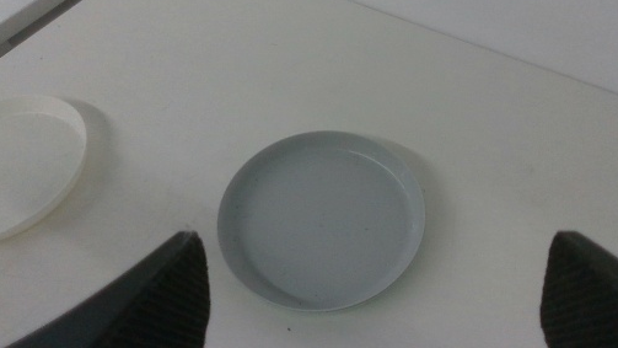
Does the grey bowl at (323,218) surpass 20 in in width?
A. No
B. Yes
A.
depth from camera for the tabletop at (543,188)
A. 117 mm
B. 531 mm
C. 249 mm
B.
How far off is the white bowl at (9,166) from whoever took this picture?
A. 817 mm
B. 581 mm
B.
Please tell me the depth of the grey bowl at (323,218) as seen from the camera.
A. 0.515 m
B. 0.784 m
A.
